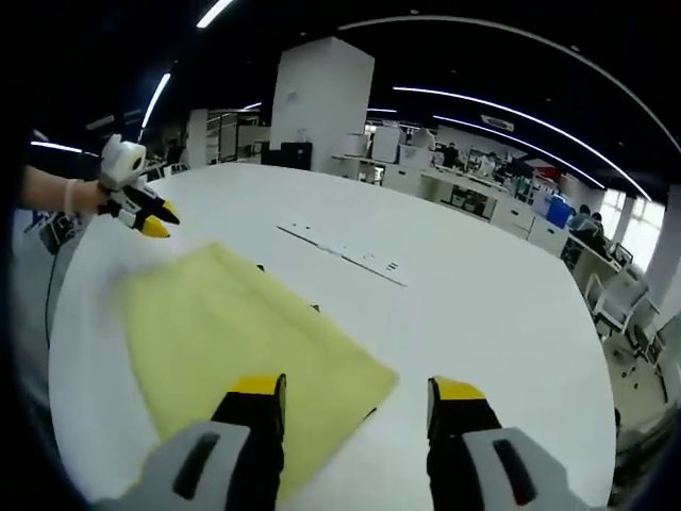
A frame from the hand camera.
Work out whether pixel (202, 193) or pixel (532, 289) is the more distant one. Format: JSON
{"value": "pixel (202, 193)"}

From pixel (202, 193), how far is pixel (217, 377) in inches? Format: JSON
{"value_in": 30.2}

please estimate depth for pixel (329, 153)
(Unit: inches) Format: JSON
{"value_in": 101.1}

